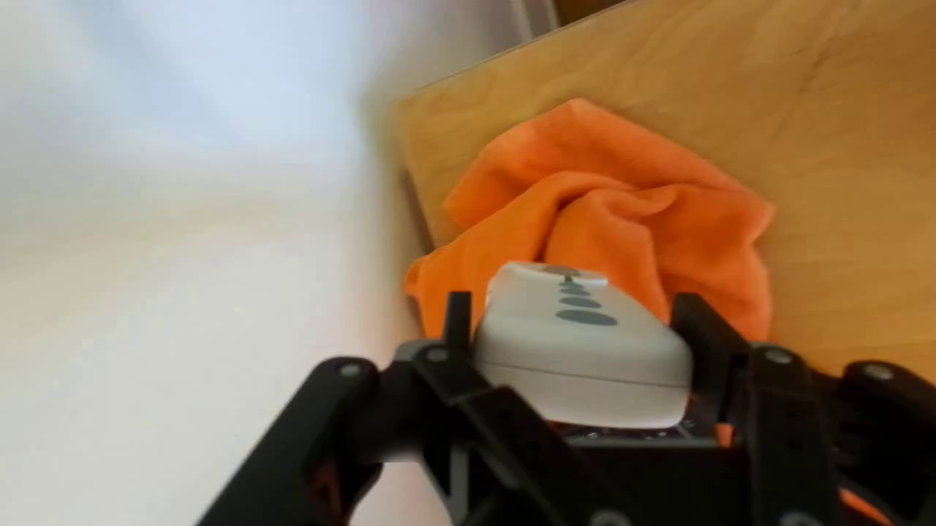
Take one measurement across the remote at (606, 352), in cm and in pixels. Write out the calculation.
Actual size ≈ 5.7 cm
Opposite edges: (477, 330), (692, 367)
Size in pixels = √((692 − 477)² + (367 − 330)²) = 218 px
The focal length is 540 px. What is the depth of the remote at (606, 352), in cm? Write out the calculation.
Distance = focal length × actual size ÷ size in pixels = 540 × 5.7 ÷ 218 = 14.1 cm
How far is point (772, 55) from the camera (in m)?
0.34
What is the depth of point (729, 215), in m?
0.35
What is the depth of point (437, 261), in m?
0.44
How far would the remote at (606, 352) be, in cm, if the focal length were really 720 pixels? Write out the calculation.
Distance = focal length × actual size ÷ size in pixels = 720 × 5.7 ÷ 218 = 18.8 cm
